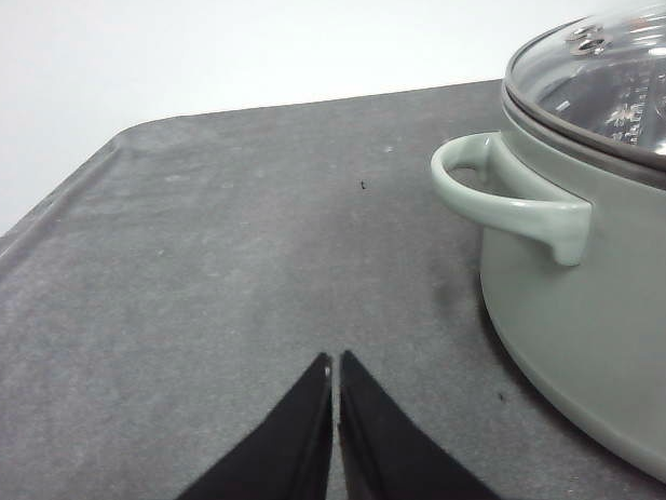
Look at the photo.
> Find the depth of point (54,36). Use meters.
about 0.678 meters
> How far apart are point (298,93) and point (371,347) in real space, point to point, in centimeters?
about 51.3 centimeters
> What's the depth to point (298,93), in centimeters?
about 71.3 centimeters
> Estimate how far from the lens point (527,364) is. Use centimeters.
about 22.6 centimeters
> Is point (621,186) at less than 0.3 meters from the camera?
yes
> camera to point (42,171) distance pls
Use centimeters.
about 78.2 centimeters
